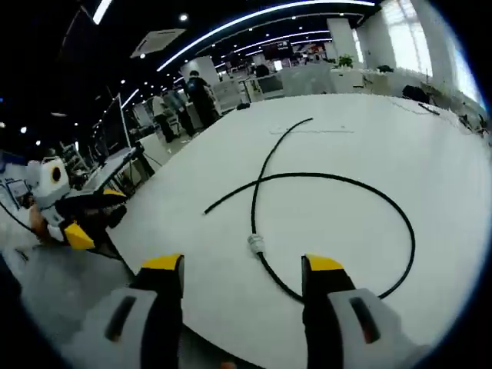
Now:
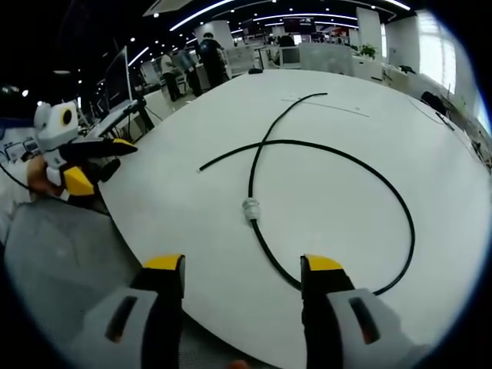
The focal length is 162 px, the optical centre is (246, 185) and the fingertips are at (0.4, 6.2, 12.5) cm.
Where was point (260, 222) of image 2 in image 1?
[266, 254]
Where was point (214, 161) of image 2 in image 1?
[217, 203]
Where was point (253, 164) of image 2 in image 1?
[253, 202]
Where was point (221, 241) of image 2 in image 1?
[230, 274]
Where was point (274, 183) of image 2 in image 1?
[275, 217]
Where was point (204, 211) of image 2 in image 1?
[212, 249]
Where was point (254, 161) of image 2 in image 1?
[253, 199]
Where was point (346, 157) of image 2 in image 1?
[341, 180]
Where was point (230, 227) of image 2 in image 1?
[237, 262]
